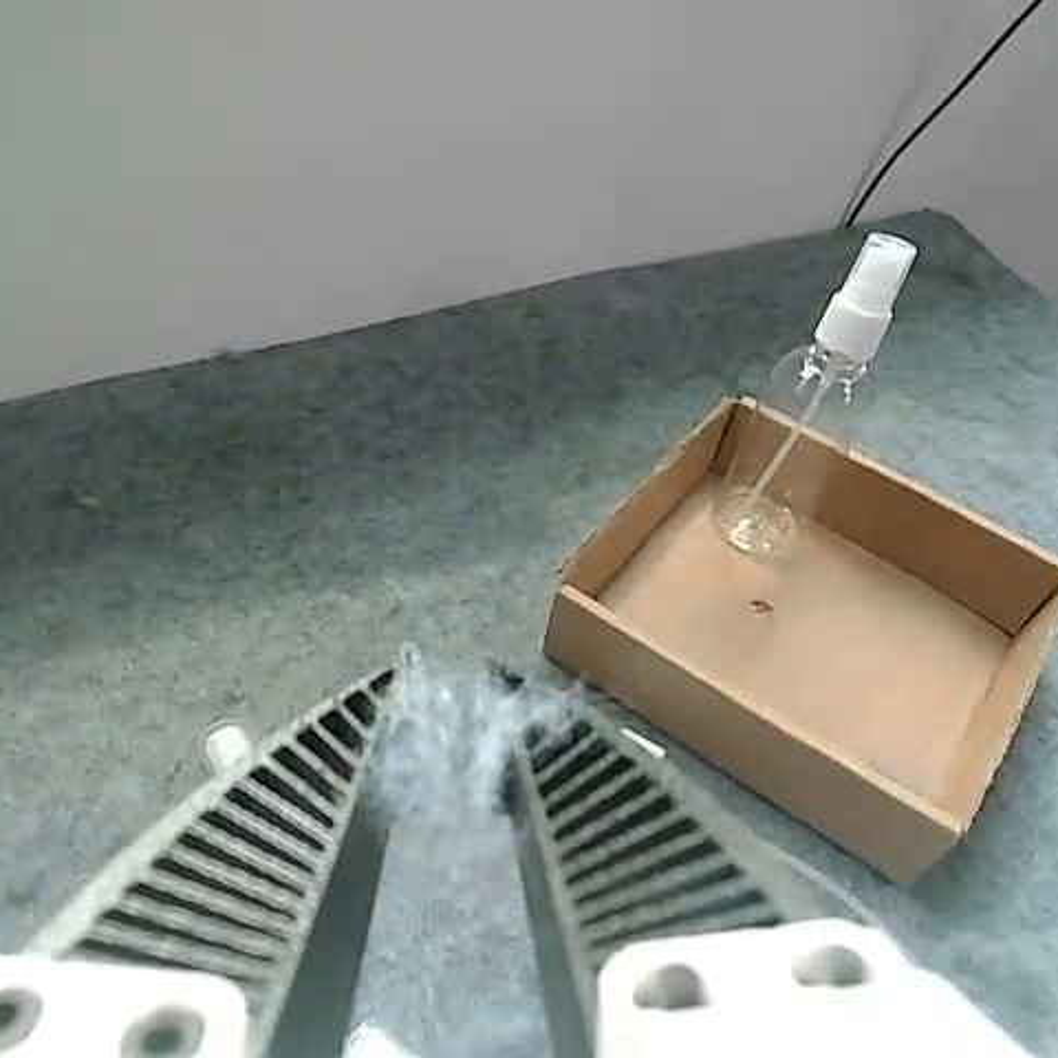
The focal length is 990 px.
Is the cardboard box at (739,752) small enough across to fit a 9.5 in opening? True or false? true
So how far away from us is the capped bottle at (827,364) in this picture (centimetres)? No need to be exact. It's about 37 cm away.
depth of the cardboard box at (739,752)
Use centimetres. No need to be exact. That's 35 cm.
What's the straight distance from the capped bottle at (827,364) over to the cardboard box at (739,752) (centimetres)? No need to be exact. Close to 15 cm.
